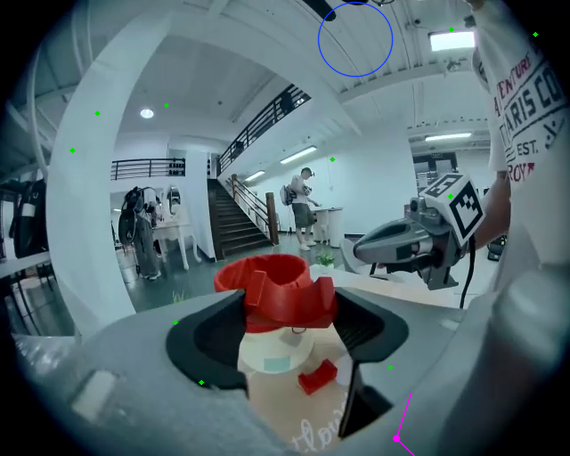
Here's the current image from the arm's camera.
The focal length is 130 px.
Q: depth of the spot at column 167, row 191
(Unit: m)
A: Along the camera's viewing axis, the spot at column 167, row 191 is 2.2 m out.
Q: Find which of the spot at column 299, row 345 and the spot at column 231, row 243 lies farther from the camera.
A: Between the spot at column 299, row 345 and the spot at column 231, row 243, the greater distance from the camera belongs to the spot at column 231, row 243.
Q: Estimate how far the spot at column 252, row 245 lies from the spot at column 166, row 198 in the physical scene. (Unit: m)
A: The segment joining the spot at column 166, row 198 and the spot at column 252, row 245 has a length of 2.1 m.
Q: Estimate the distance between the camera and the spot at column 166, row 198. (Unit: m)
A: The picture puts the spot at column 166, row 198 at a depth of 2.2 m.
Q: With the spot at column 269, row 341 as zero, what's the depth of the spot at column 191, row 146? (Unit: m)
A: In this image, the spot at column 191, row 146 is behind the spot at column 269, row 341 by roughly 5.0 m.
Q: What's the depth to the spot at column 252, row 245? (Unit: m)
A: As far as I can tell, the spot at column 252, row 245 is 3.0 m from the camera.
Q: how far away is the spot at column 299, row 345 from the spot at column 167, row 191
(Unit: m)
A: The real-world distance between the spot at column 167, row 191 and the spot at column 299, row 345 is approximately 3.3 m.
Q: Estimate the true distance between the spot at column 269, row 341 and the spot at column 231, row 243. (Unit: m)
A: The spot at column 231, row 243 lies at a distance from the spot at column 269, row 341 of about 3.0 m.
